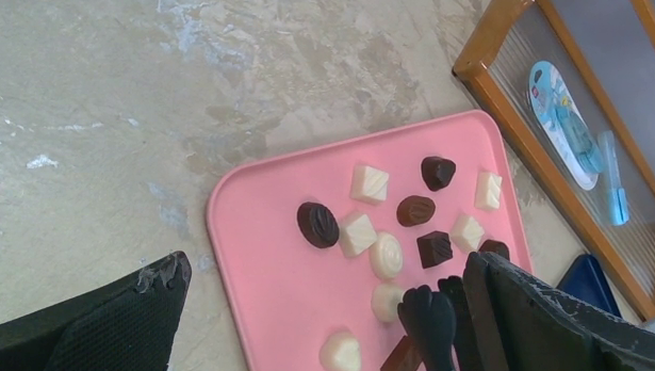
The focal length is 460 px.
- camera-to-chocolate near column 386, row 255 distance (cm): 35.4
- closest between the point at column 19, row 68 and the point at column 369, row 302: point at column 19, row 68
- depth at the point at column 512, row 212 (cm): 45.1
